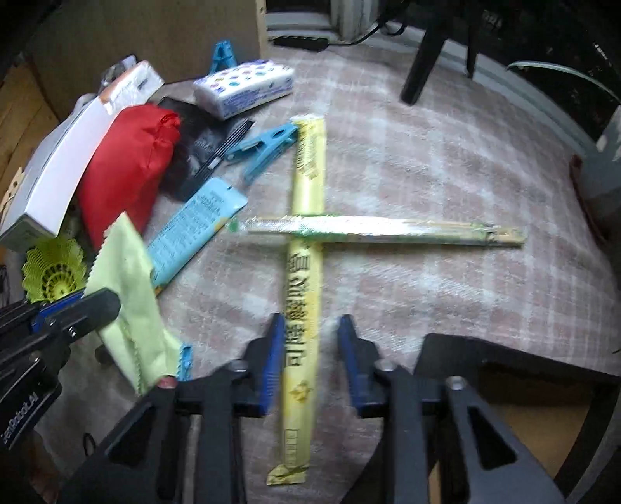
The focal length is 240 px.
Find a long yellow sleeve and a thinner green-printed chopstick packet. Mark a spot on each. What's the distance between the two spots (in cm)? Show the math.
Long yellow sleeve: pixel (303, 279), depth ≈ 12.4 cm
Thinner green-printed chopstick packet: pixel (380, 230), depth ≈ 12.4 cm
Offset in the image plane ≈ 4.9 cm
Depth offset = 12.4 − 12.4 = 0.0 cm
Total distance = √(offset in the image plane² + depth offset²) = √(4.9² + 0.0²) = 4.9 cm
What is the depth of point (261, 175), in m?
0.15
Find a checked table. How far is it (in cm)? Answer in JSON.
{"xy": [446, 163], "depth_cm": 15.0}
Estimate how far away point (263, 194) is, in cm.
14.8
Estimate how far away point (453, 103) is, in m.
0.17
